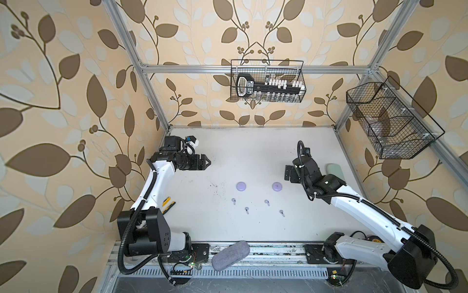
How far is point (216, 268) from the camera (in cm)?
69.1
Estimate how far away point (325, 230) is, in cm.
82.2
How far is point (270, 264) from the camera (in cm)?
73.0
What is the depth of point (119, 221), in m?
0.407
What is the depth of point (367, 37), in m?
0.828
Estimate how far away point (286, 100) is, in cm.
90.0
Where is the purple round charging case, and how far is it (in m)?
(241, 186), 0.941 m
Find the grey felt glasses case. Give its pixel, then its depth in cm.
(238, 250), 72.8 cm
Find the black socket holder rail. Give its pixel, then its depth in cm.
(247, 86), 84.9 cm
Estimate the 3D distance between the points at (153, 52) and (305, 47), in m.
0.742
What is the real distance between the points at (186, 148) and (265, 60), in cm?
59.3
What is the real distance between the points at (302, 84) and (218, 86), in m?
0.460
